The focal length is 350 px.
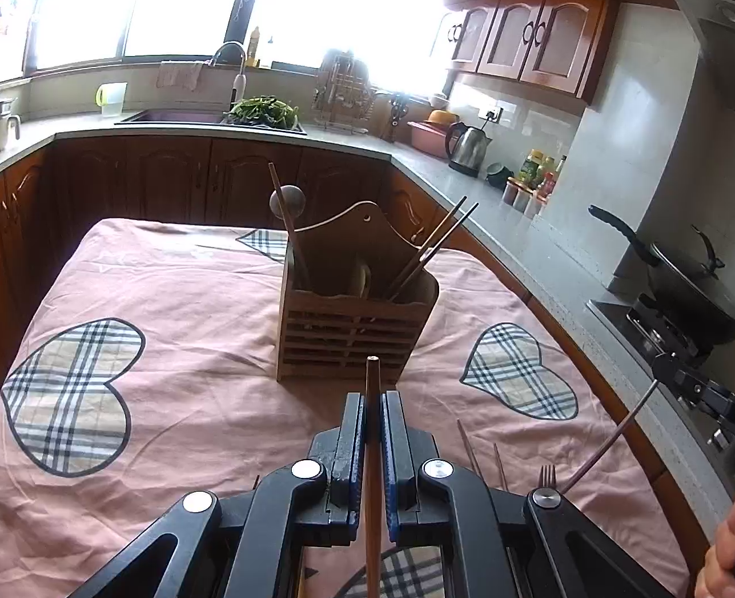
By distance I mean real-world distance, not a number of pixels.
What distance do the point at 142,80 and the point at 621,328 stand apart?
2.123m

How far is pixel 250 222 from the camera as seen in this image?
4.536 feet

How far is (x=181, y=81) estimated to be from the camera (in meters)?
1.324

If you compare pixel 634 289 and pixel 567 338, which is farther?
pixel 634 289

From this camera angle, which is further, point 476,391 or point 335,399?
point 476,391

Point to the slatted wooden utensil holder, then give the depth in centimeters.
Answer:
[353, 320], 33.5 centimeters

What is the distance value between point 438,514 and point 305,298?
0.859 ft

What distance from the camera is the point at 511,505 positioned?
0.204 feet

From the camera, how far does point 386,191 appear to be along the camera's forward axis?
138.0 cm

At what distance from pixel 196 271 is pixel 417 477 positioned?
1.593 ft

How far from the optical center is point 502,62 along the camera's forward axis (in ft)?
3.582

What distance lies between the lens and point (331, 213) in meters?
1.449

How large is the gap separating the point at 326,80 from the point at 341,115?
19.4cm

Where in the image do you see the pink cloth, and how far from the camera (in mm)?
(185, 394), 304 mm

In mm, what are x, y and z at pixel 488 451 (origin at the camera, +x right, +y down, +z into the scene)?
(135, 169, 350)

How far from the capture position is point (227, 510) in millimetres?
60

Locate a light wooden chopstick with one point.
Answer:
(373, 509)

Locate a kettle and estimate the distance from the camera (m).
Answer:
(469,148), 1.441 m

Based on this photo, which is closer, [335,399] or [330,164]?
[335,399]

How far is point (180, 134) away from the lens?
3.498ft

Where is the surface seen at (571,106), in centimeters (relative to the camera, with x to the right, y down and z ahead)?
(75.5, -72.6, 100.9)

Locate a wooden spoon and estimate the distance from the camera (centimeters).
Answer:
(288, 203), 32.2 centimeters

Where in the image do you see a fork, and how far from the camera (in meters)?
[547,474], 0.319 meters
